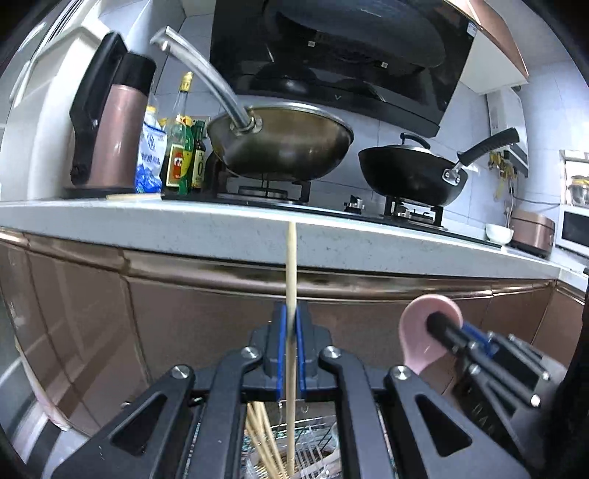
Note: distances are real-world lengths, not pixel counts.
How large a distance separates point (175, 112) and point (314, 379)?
0.638 meters

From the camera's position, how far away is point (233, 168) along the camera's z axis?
17.86 inches

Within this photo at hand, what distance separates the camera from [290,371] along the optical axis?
12.2cm

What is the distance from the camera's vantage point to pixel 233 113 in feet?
0.977

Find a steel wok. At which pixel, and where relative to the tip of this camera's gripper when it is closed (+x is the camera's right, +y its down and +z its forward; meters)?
(279, 144), offset (-0.022, -0.224, 0.252)

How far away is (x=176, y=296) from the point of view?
22.0cm

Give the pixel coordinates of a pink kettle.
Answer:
(107, 147)

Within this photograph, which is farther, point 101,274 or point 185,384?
point 101,274

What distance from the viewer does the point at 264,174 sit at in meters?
0.464

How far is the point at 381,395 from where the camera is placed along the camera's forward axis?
0.065 meters

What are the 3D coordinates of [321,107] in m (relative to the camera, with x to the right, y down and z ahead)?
(0.108, -0.512, 0.708)

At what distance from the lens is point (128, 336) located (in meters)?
0.227

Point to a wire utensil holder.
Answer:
[313, 438]

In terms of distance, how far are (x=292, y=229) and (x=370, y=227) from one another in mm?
117

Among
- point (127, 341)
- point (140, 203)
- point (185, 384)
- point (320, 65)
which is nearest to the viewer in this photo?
point (185, 384)

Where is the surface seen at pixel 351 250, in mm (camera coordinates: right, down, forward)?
(60, 2, 221)

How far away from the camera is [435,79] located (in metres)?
0.515

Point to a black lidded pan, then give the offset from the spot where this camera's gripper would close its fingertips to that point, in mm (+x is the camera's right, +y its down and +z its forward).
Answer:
(412, 172), offset (274, -205, 311)

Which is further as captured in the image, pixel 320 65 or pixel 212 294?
pixel 320 65

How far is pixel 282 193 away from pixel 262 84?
1.480 ft

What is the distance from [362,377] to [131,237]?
235 millimetres

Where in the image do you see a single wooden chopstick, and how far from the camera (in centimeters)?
(290,265), 13.4 centimeters
